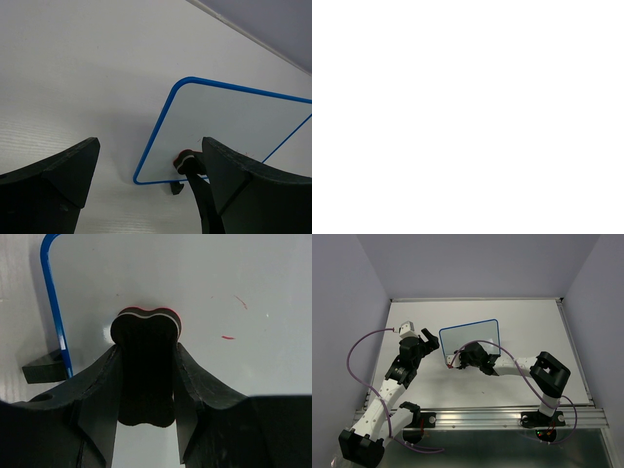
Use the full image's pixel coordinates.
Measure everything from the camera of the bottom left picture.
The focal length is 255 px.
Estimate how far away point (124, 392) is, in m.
0.147
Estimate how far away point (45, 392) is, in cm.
8.1
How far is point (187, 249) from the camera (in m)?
0.144
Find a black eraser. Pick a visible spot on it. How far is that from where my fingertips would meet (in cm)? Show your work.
Where the fingertips would meet: pixel (147, 348), depth ≈ 14.9 cm
Black eraser: pixel (145, 371), depth ≈ 14.1 cm
Forward = object depth - fingertip depth = 14.1 - 14.9 = -0.8 cm
Right of the fingertips ≈ -0.1 cm
Down from the fingertips ≈ 1.2 cm
Distance = √(forward² + right² + down²) = √((-0.8)² + (-0.1)² + 1.2²) = 1.4 cm
